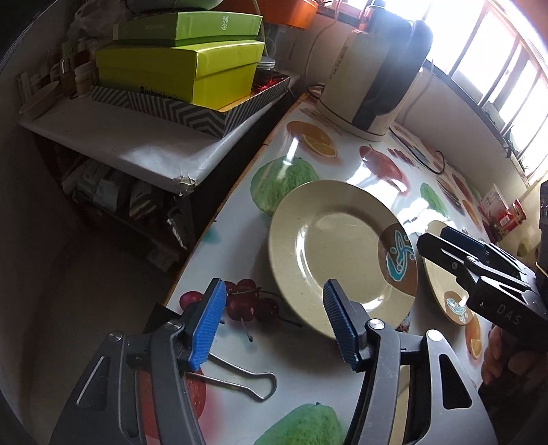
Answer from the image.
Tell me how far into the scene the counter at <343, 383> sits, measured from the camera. 123 mm
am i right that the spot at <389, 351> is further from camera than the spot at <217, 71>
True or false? False
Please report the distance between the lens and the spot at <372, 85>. 231 mm
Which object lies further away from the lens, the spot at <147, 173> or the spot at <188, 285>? The spot at <147, 173>
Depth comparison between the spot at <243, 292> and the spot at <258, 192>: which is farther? The spot at <258, 192>
